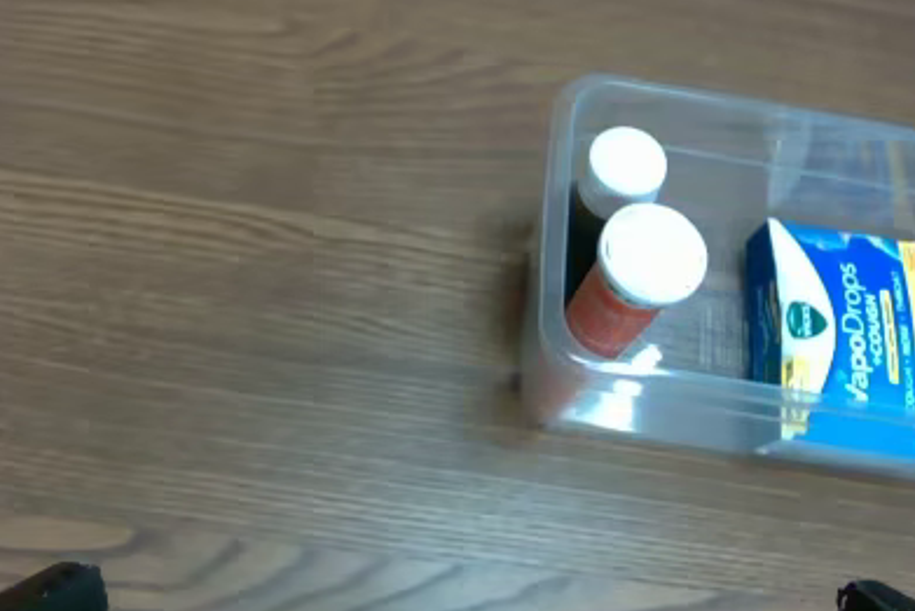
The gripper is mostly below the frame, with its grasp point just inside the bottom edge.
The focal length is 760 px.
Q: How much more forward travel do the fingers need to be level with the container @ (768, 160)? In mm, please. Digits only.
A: 271
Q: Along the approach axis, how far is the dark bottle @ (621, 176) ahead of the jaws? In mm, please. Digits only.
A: 200
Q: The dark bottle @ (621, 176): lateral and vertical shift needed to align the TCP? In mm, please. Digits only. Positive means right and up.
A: (57, 4)
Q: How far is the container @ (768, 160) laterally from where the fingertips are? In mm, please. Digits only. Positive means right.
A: 137
